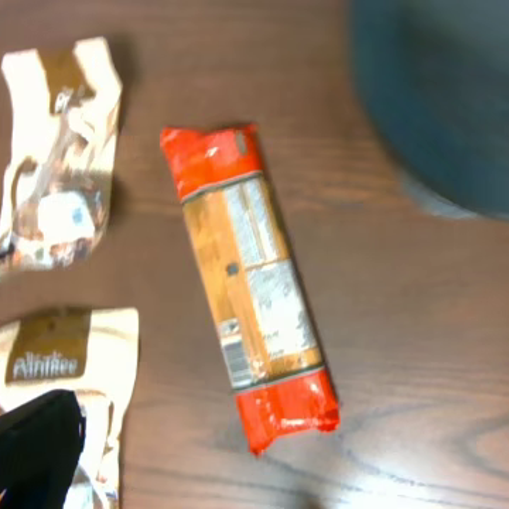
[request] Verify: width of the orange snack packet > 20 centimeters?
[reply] no
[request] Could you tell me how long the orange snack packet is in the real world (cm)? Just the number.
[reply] 28.1
